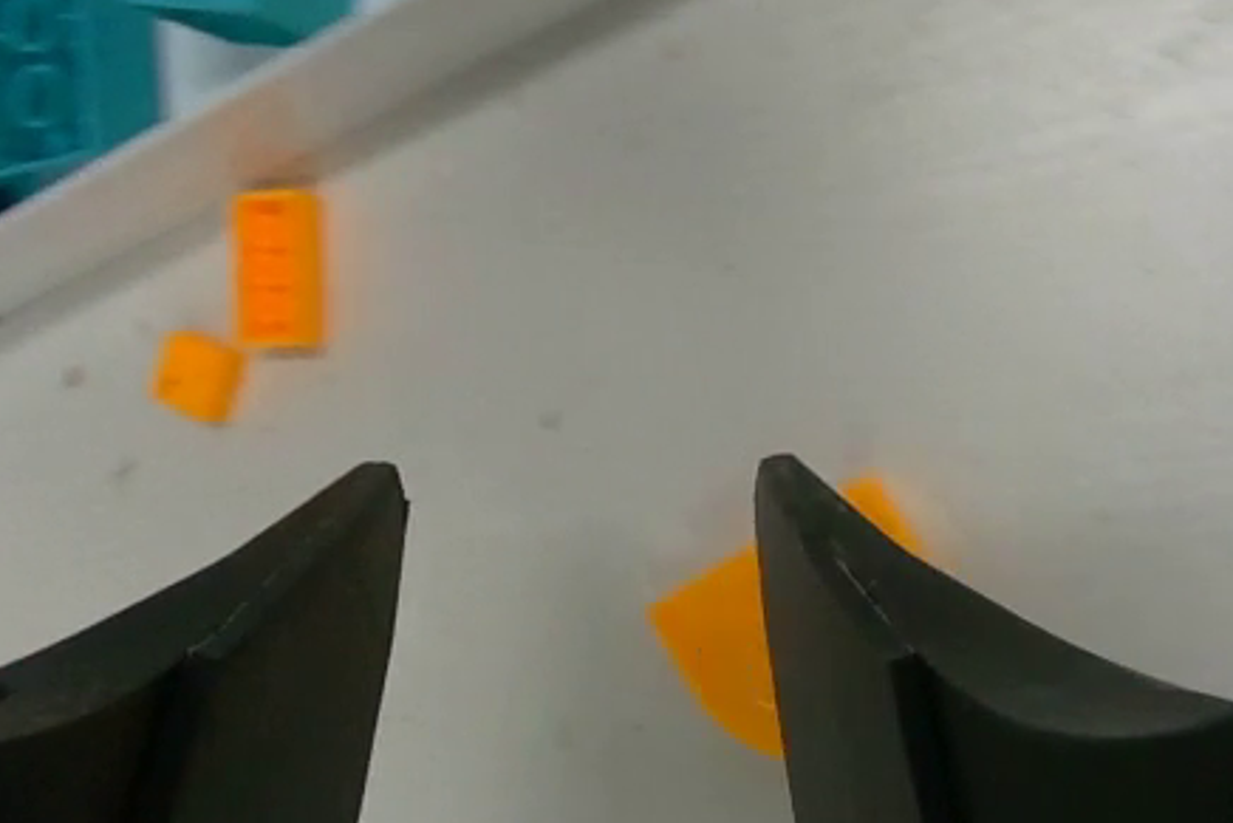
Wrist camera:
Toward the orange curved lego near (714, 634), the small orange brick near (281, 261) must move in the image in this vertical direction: down.
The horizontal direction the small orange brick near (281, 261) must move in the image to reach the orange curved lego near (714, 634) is right.
